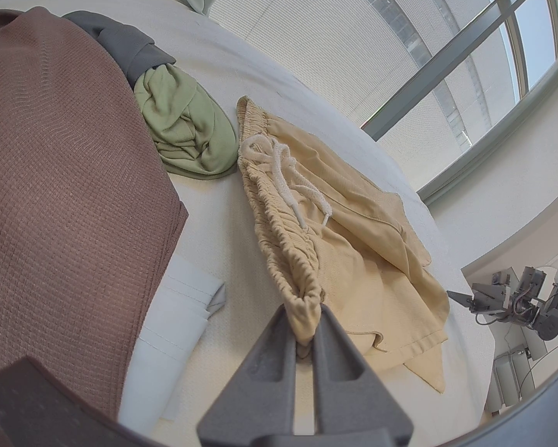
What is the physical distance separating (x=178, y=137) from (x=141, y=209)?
77 millimetres

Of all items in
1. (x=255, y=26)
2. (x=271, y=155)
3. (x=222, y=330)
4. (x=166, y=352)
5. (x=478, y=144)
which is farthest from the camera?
(x=478, y=144)

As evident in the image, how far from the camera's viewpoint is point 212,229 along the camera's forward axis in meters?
0.15

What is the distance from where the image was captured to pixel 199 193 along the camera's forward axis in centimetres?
16.0

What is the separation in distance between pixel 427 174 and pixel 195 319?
2.11m

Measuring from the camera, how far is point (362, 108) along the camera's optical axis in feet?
3.82

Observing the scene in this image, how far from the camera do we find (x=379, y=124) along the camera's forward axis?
116.1cm

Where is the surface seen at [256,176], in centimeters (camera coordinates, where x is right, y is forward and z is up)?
(-1.5, 12.6, 3.0)

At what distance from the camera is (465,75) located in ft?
2.69

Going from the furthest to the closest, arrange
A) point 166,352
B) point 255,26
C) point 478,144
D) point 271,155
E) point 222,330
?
point 478,144 > point 255,26 > point 271,155 > point 222,330 > point 166,352

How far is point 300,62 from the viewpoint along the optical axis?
90.5 centimetres

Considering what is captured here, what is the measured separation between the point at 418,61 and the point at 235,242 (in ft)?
5.21

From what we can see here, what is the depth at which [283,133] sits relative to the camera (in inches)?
8.20

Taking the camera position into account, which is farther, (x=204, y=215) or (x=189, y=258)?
(x=204, y=215)

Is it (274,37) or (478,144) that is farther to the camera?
(478,144)

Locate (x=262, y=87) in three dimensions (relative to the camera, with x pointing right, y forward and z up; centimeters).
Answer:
(-4.4, 39.4, 30.7)

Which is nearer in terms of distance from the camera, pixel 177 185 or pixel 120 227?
pixel 120 227

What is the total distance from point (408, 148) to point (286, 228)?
1.71 meters

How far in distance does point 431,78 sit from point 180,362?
1.60 metres

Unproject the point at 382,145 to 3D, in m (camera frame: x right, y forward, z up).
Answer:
(0.768, 1.296, 0.575)

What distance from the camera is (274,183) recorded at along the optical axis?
5.11 inches

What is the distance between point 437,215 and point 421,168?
51.8 centimetres

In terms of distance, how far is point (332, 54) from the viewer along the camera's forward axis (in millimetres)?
868
